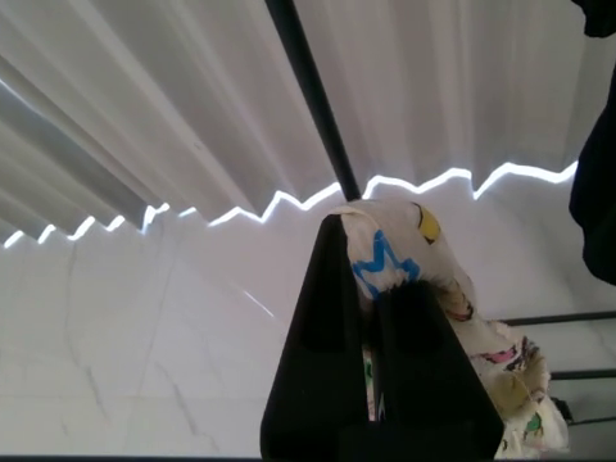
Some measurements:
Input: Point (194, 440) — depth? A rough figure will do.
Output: 46 in.
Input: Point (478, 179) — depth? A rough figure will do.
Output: 51 in.
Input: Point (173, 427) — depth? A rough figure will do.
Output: 48 in.
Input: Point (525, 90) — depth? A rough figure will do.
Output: 42 in.
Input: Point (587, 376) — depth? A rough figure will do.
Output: 38 in.
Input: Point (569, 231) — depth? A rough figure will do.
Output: 45 in.
